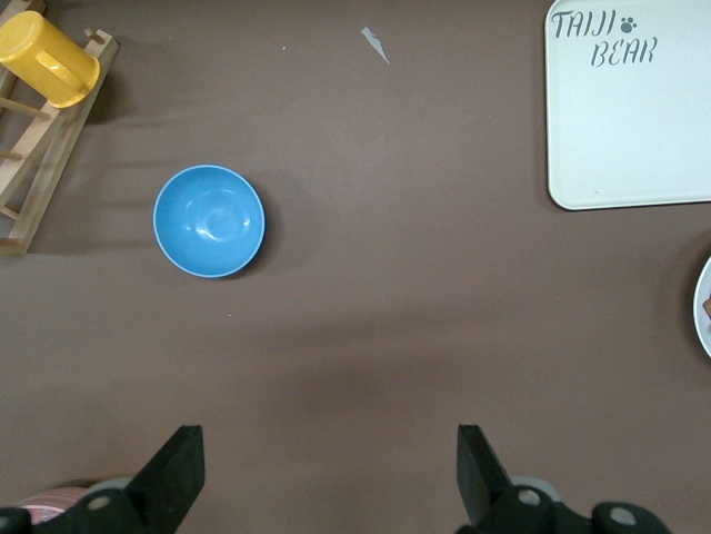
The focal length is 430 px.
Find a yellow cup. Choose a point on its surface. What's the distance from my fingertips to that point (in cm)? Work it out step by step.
Where the fingertips would meet: pixel (332, 434), depth ~ 16.4 cm
Yellow cup: pixel (46, 58), depth ~ 44.9 cm
Forward = object depth - fingertip depth = 44.9 - 16.4 = 28.5 cm
Right of the fingertips ~ -31.9 cm
Down from the fingertips ~ -28.7 cm
Distance = sqrt(forward**2 + right**2 + down**2) = sqrt(28.5**2 + (-31.9)**2 + (-28.7)**2) = 51.5 cm
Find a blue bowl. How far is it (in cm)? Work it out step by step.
Location: (210, 220)
Opposite edges: (152, 221), (264, 221)
Span in the image = 264 - 152 = 112 px
Physical span ~ 13.3 cm
Depth = focal length * physical span / span in the image = 430 * 13.3 / 112 = 51.1 cm
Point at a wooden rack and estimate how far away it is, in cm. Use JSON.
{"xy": [34, 144], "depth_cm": 50.3}
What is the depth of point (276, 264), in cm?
56.7
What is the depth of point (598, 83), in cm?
54.2
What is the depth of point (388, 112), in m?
0.55
